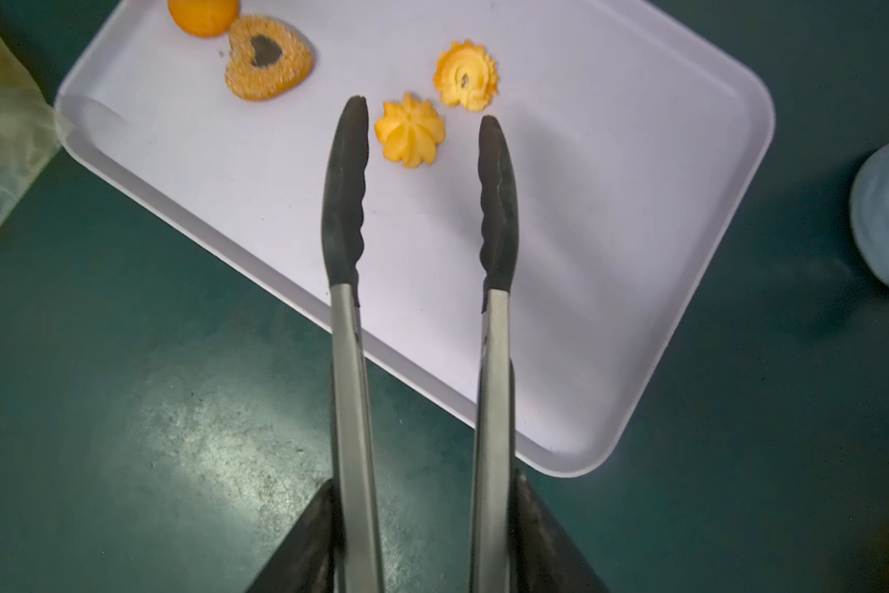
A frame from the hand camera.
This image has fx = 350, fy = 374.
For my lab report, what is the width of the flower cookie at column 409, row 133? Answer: 3.9 centimetres.
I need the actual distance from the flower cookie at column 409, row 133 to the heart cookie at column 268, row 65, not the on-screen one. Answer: 10.3 centimetres.
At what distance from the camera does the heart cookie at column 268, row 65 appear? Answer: 22.8 centimetres.
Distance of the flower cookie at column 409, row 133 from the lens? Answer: 22.1 centimetres.
